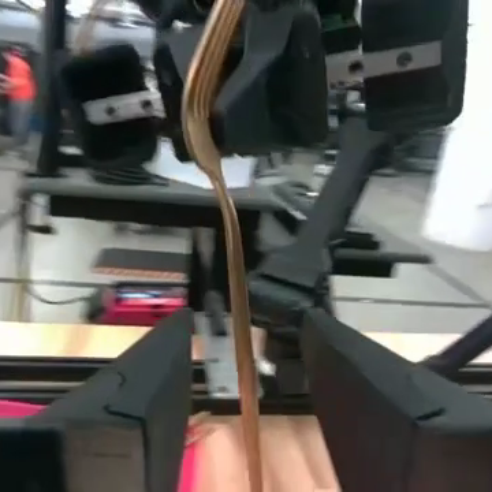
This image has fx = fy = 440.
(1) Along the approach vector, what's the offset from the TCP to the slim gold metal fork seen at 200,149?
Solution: 0.049 m.
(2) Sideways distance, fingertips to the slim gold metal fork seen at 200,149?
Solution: Left: 0.013 m.
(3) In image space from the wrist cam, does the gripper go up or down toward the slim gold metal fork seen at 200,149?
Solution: Up.
